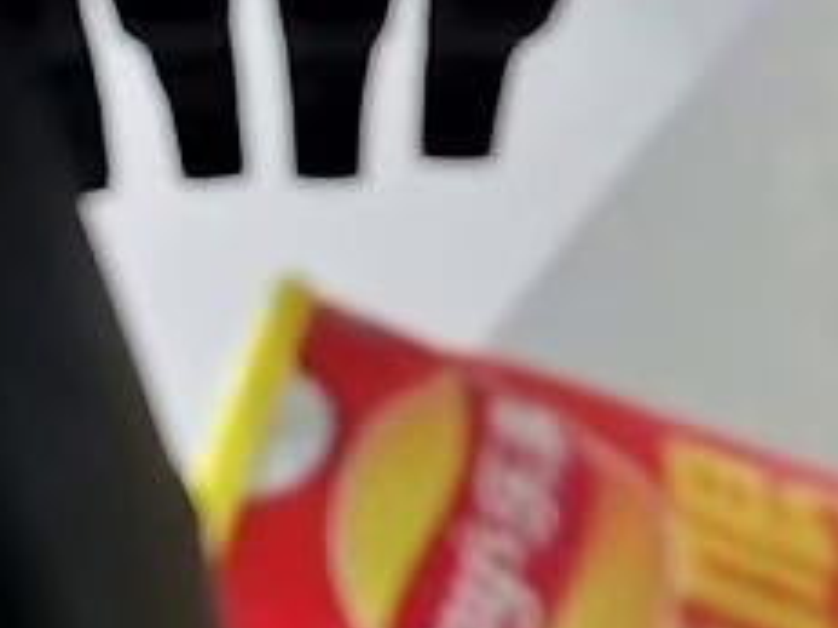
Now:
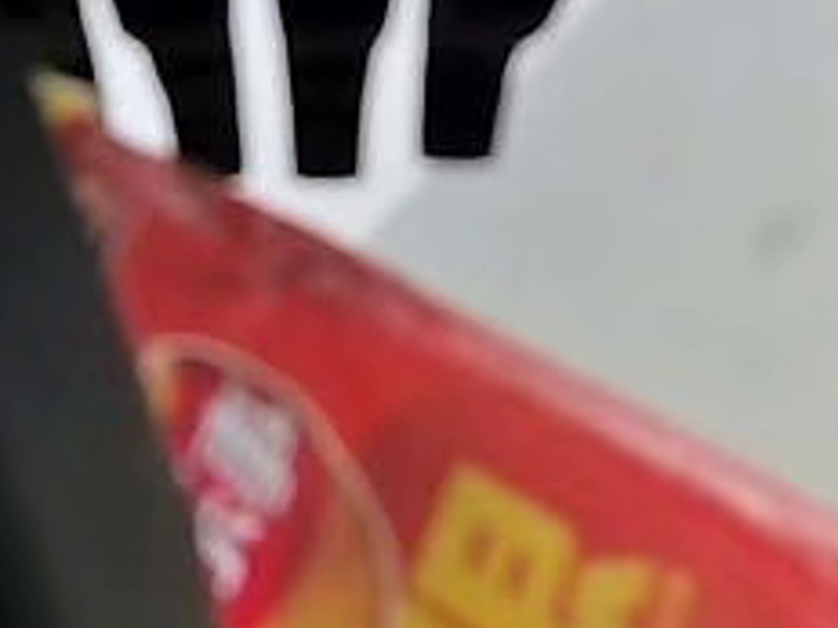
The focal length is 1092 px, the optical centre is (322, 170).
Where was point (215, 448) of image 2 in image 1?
[492, 499]
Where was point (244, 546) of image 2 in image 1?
[513, 569]
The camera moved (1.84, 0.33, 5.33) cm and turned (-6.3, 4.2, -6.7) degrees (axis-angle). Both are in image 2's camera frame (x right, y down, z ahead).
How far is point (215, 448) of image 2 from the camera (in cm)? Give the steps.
Same point in image 1: (492, 499)
Lens distortion: small
With the camera's turn undone = (492, 499) rotated by (6.3, -4.2, 6.7) degrees = (376, 382)
Shift in x = 376 - 215 = 161 px
Pixels from centre = 376 - 322 = 54 px
Depth = (focal length * move right - pixels from centre * move ahead) / shift = (1092 * 1.84 - 54 * 5.33) / 161 = (2009.28 - 287.82) / 161 = 1721.46 / 161 = 10.7 cm
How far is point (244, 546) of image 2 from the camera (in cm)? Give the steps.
Same point in image 1: (513, 569)
Lens distortion: small
With the camera's turn undone = (513, 569) rotated by (6.3, -4.2, 6.7) degrees = (388, 449)
Shift in x = 388 - 244 = 144 px
Pixels from centre = 388 - 322 = 66 px
Depth = (focal length * move right - pixels from centre * move ahead) / shift = (1092 * 1.84 - 66 * 5.33) / 144 = (2009.28 - 351.78) / 144 = 1657.5 / 144 = 11.5 cm
